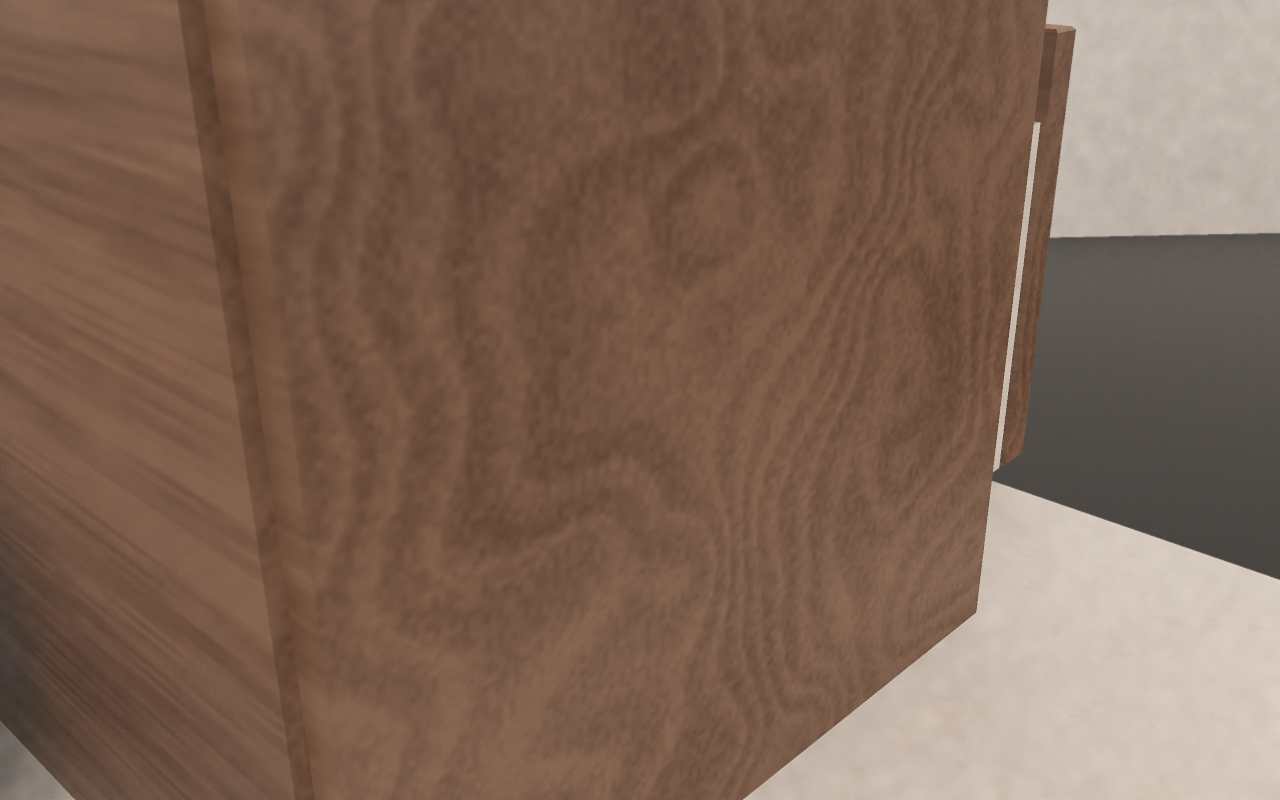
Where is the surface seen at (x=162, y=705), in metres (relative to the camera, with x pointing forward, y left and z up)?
(0.241, 0.092, -0.059)

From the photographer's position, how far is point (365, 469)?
0.623 ft

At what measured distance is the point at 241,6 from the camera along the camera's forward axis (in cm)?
15.6

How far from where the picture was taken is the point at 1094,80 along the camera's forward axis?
3.70m

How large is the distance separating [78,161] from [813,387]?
0.504 feet

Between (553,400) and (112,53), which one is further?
(553,400)

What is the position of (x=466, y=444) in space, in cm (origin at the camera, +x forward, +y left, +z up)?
(20.4, 2.8, -0.7)

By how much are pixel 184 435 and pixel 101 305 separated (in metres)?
0.03

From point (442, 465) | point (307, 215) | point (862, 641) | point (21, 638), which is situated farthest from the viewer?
point (862, 641)

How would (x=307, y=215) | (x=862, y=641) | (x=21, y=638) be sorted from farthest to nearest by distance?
1. (x=862, y=641)
2. (x=21, y=638)
3. (x=307, y=215)

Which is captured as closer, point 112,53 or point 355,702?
point 112,53

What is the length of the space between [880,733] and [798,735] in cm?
2.5

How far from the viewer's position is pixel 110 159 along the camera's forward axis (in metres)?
0.18

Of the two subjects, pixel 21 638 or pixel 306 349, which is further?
pixel 21 638

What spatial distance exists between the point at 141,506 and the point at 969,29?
0.20 metres

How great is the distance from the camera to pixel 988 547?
41.2 centimetres

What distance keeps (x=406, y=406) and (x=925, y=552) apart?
191mm

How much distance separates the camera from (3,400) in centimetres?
25.2

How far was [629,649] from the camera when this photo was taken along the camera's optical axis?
0.25 meters

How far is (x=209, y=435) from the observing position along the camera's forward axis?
0.19 metres

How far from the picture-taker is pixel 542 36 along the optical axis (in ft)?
0.63

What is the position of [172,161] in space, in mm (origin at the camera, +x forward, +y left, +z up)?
(172, 64, 33)

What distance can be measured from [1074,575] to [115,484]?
29.1 cm
